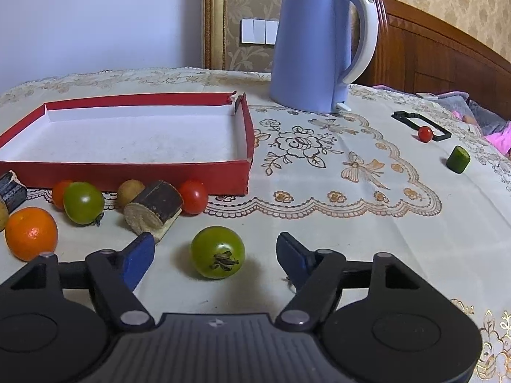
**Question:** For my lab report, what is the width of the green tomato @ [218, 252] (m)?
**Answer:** ~0.033 meters

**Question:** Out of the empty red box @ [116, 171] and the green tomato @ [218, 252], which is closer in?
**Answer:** the green tomato

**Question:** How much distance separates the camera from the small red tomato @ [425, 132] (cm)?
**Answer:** ~34.1 centimeters

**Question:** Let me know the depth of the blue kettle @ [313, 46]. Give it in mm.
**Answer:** ~373 millimeters

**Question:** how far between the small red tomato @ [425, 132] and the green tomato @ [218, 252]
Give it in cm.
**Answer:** ~40.0 centimeters

